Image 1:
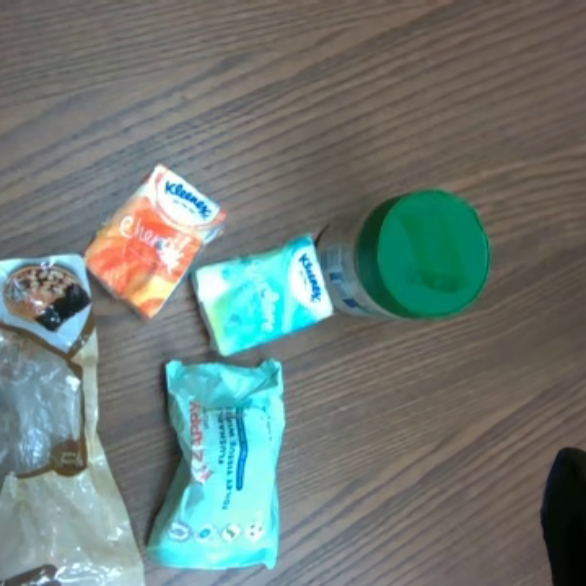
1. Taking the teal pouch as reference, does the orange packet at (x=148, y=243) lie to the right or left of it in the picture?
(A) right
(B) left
(B) left
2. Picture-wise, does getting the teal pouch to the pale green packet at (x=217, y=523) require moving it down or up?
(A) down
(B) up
(A) down
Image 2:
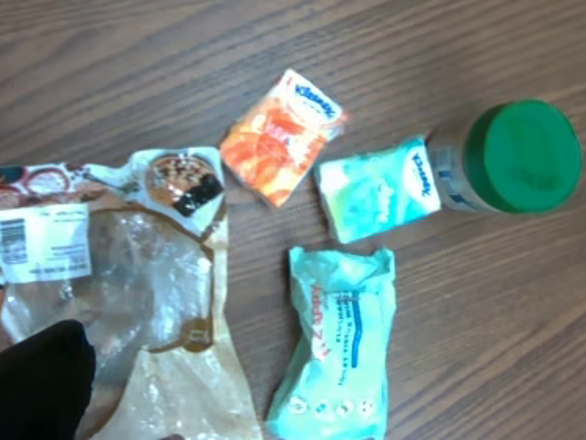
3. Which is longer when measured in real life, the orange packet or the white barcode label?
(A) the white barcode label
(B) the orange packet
(B) the orange packet
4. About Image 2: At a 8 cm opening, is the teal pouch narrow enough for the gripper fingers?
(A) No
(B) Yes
(B) Yes
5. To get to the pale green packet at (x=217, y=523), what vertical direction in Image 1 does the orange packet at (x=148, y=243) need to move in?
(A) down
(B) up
(A) down
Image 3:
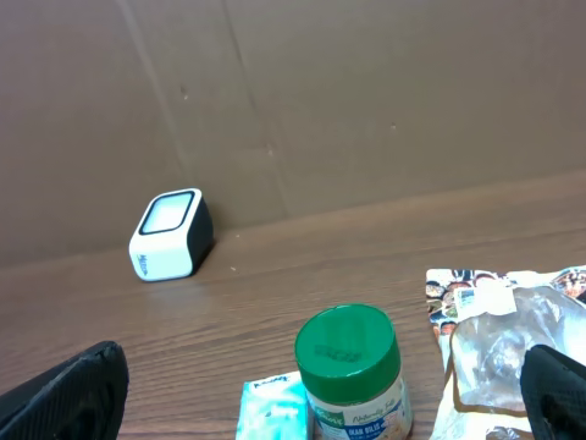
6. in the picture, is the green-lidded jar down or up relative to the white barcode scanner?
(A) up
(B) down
(B) down
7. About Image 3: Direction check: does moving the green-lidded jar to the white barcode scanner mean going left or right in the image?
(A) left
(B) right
(A) left
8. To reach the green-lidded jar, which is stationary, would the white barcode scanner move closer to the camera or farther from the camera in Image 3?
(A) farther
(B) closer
(B) closer
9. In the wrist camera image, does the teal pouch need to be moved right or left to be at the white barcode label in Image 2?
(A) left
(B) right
(A) left
